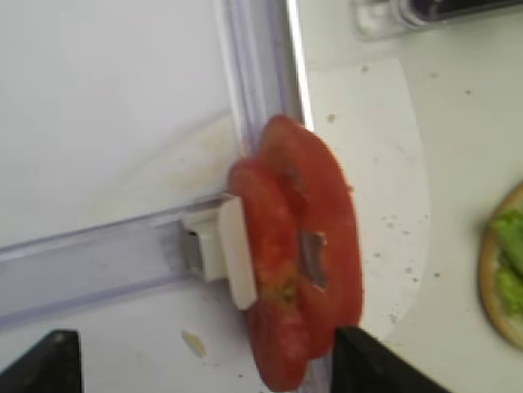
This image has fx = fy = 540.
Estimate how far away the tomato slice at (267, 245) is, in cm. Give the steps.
True span: about 8.7 cm
Edge pixels: (256, 160), (286, 390)
Span in pixels = sqrt((286 - 256)^2 + (390 - 160)^2) = 232 px
Distance from the camera = focal length * true span / span in pixels = 540 * 8.7 / 232 = 20.2 cm
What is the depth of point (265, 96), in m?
0.24
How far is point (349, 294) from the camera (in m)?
0.18
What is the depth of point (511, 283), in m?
0.25
